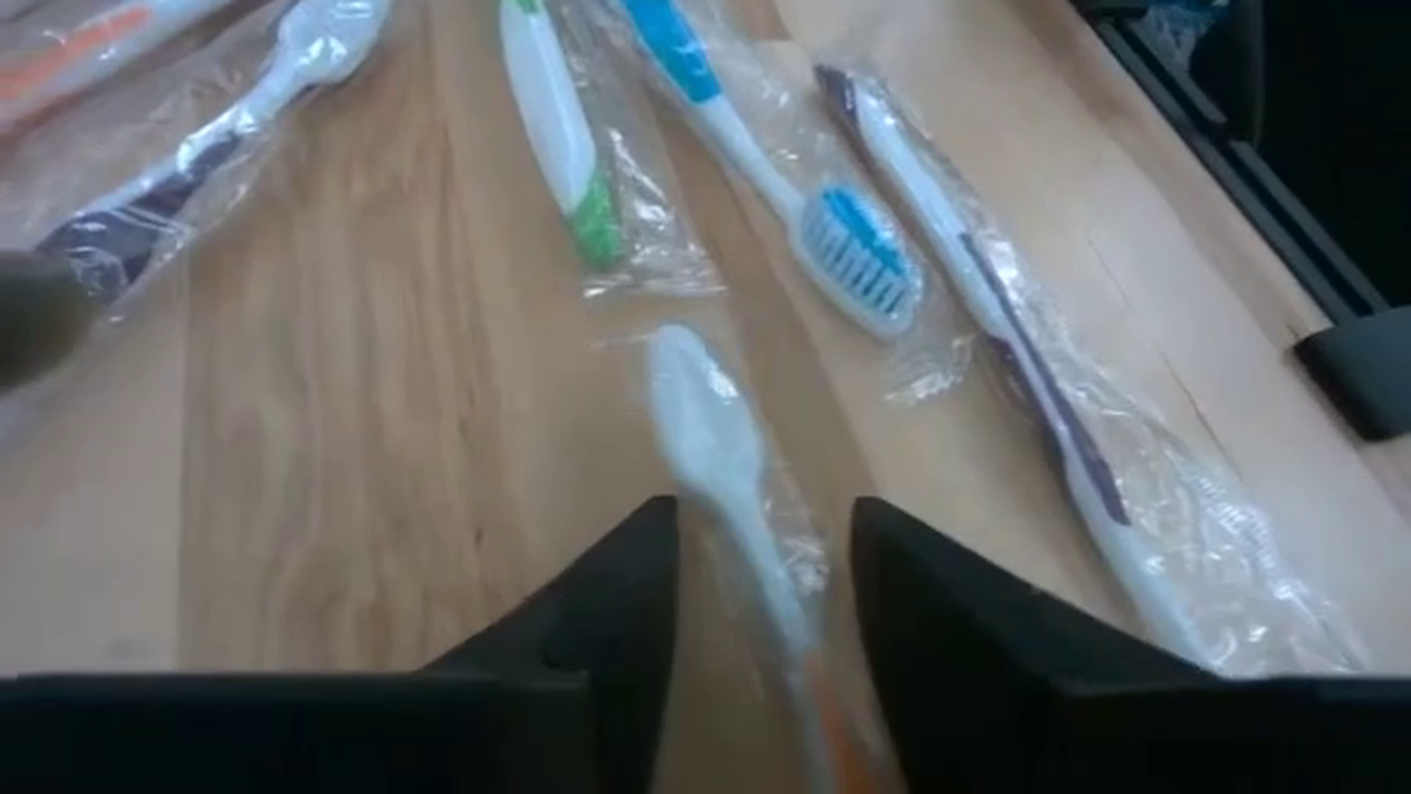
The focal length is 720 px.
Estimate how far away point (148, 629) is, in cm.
9.1
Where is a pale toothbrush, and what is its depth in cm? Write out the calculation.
Pixel: (541, 80)
Edge pixels: (532, 142), (588, 123)
Apparent size = √((588 - 532)² + (142 - 123)²) = 59 px
True size ≈ 1.2 cm
Depth = focal length × true size / apparent size = 720 × 1.2 / 59 = 14.6 cm
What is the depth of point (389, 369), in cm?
11.5
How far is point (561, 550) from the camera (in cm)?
10.6
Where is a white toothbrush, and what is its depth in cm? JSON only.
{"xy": [1090, 477], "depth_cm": 12.3}
